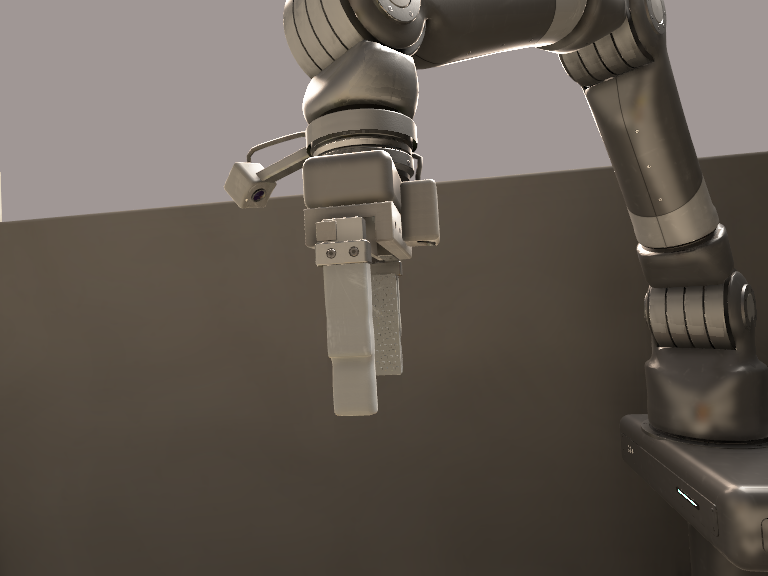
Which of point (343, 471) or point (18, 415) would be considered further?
point (18, 415)

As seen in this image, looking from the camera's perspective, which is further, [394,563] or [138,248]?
[138,248]

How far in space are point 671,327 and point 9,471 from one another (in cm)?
150.1

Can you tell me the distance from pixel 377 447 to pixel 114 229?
825 mm

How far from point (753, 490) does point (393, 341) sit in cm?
44.5

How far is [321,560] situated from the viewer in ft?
3.411

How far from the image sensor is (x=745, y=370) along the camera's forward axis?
61.6 cm

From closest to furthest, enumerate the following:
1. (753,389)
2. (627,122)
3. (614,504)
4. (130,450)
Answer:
(627,122) < (753,389) < (614,504) < (130,450)

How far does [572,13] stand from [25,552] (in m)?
1.579

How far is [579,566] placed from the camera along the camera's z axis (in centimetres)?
96.1

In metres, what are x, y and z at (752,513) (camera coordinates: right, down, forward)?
(0.382, 0.234, 0.478)

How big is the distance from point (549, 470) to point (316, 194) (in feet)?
3.076

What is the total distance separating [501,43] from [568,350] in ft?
2.443

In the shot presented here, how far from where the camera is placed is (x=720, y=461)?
563 millimetres

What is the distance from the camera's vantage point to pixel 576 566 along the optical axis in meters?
0.962

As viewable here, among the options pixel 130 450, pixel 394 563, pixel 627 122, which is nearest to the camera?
pixel 627 122

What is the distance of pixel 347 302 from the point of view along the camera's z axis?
21.9 cm

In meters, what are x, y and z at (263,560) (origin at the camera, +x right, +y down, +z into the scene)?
(-0.277, 0.626, 1.059)

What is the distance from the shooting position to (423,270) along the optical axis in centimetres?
102.2

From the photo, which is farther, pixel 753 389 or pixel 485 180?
pixel 485 180

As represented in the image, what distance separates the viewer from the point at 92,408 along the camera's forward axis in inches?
44.50

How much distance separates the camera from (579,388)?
0.969 metres

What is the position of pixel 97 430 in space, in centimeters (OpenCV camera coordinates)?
(-70.1, 34.9, 112.7)
